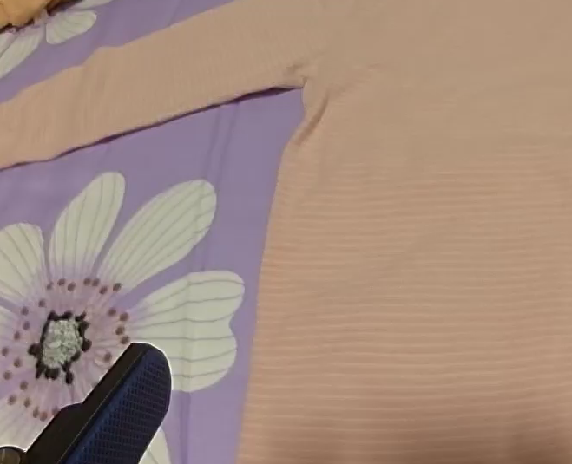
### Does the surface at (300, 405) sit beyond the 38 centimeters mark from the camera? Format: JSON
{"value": false}

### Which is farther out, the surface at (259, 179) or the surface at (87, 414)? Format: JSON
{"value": "surface at (259, 179)"}

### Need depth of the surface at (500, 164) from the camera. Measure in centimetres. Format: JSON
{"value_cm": 30.9}

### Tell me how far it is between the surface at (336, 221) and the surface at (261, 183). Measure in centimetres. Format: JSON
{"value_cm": 6.4}

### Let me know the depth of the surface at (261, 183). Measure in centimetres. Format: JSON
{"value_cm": 35.0}

